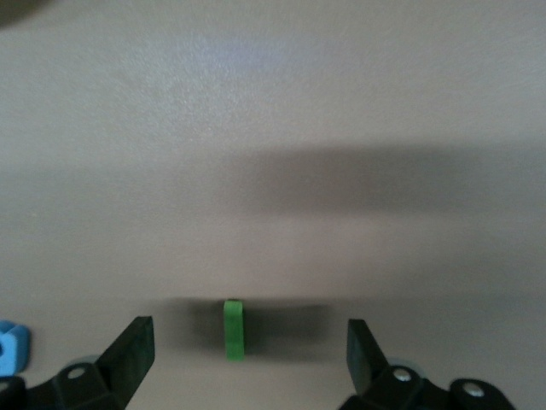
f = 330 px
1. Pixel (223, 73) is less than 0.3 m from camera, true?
Yes
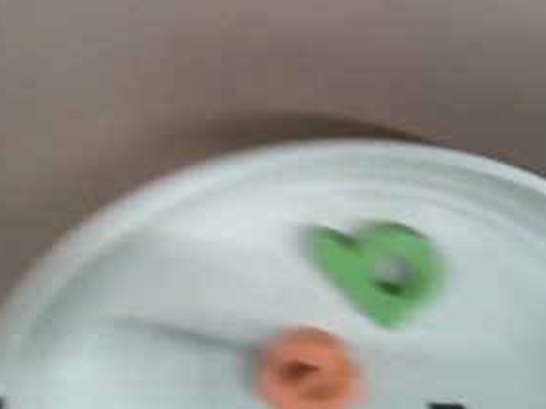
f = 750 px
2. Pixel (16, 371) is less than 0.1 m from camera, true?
No
